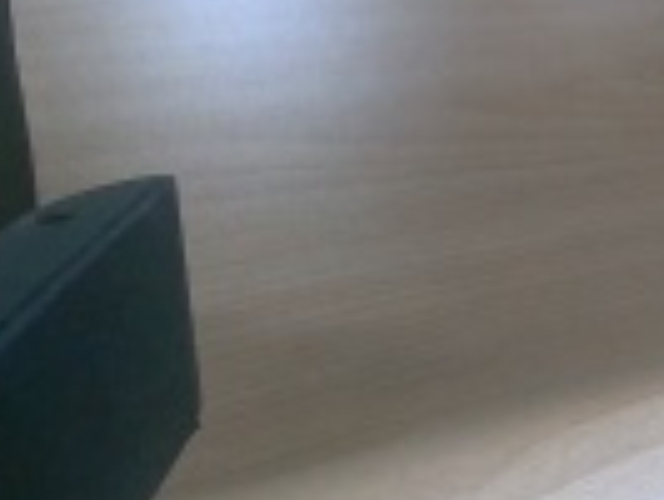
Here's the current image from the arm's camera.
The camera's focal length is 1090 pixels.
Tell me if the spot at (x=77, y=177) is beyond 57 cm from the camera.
Nope.
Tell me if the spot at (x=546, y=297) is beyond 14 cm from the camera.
Yep.
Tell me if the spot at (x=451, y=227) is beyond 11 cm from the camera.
Yep.
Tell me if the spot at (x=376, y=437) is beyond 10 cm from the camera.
Yep.
